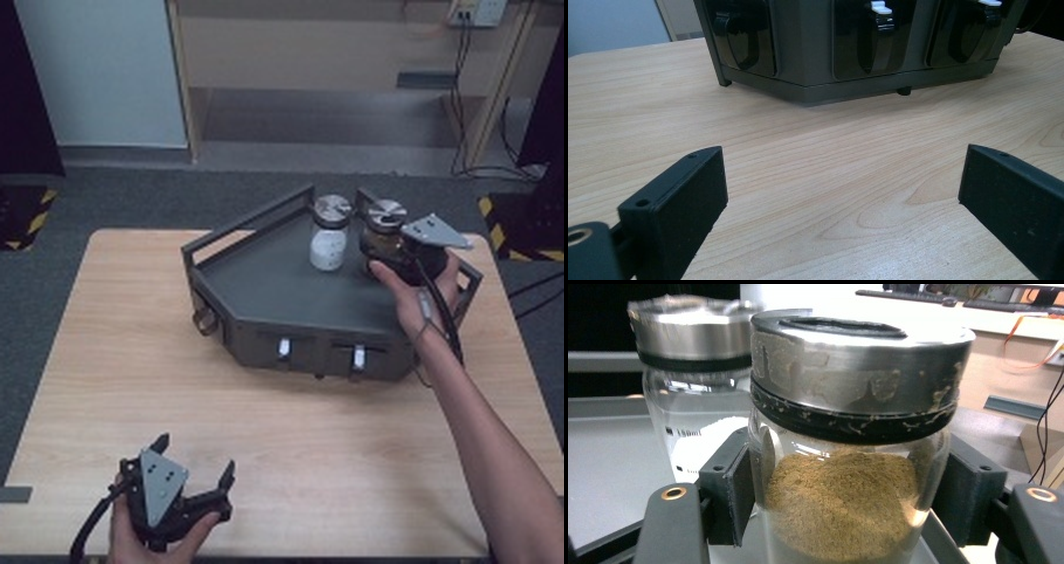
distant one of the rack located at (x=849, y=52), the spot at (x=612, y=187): rack located at (x=849, y=52)
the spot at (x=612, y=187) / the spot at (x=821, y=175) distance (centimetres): 17.4
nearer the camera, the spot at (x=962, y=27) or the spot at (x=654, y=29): spot at (x=962, y=27)
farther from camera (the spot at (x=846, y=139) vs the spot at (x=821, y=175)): spot at (x=846, y=139)
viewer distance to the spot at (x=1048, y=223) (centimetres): 6.5
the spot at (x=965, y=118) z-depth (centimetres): 27.2
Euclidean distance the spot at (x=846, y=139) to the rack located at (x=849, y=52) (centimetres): 9.0
